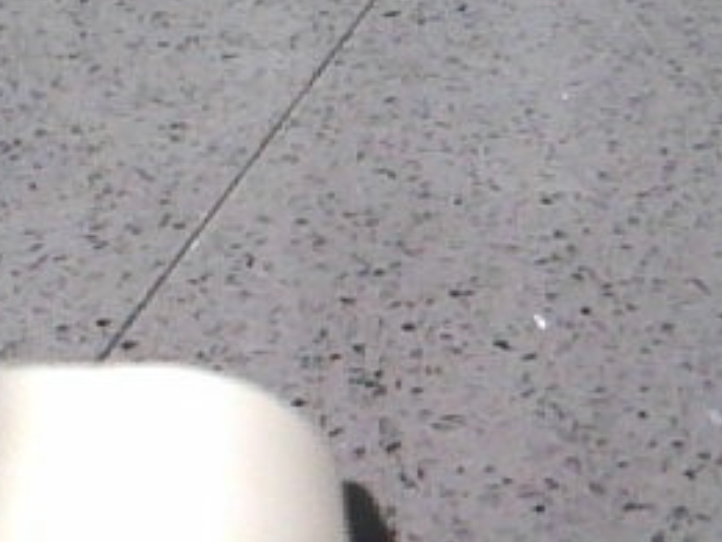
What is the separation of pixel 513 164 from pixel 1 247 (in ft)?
0.32

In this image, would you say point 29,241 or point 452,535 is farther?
point 29,241

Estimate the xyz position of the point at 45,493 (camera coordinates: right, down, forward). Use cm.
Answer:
(-1.8, 1.3, 7.9)

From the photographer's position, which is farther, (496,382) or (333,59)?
(333,59)

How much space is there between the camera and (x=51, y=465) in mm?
80

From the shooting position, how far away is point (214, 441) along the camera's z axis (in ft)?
0.28

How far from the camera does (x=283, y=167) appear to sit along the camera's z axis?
260 mm

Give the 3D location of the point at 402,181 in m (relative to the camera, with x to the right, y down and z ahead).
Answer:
(0.008, -0.017, 0.259)

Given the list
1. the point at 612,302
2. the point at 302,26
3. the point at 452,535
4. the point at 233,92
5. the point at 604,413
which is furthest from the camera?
the point at 302,26

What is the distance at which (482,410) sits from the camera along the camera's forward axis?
212mm

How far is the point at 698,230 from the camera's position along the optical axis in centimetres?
25.1

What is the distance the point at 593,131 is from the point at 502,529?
0.350 feet

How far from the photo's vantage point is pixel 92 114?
0.27m

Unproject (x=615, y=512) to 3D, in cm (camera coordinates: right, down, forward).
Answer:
(3.6, 3.4, 19.7)

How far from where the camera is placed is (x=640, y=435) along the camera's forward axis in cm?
20.9

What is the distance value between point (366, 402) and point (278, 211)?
0.168 feet

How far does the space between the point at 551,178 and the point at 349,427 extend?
0.255 ft

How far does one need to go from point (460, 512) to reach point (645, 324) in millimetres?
53

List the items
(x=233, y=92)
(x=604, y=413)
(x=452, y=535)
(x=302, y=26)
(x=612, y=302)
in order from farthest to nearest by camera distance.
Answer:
(x=302, y=26) > (x=233, y=92) > (x=612, y=302) > (x=604, y=413) > (x=452, y=535)

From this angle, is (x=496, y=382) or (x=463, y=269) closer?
(x=496, y=382)

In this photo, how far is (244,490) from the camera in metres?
0.08

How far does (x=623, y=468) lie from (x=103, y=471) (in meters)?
0.14

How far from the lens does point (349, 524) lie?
0.10 meters
